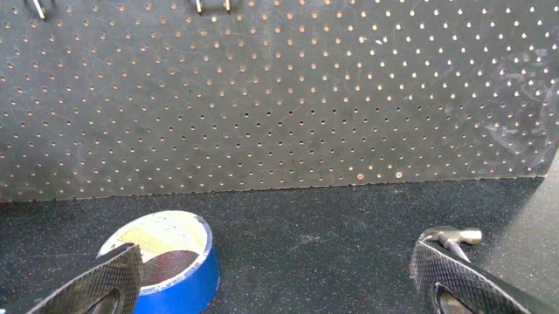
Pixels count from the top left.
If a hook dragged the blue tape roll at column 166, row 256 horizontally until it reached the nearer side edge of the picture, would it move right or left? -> Left
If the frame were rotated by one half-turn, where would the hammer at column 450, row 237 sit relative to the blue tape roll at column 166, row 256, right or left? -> Left
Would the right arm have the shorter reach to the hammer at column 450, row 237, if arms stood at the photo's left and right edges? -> Yes
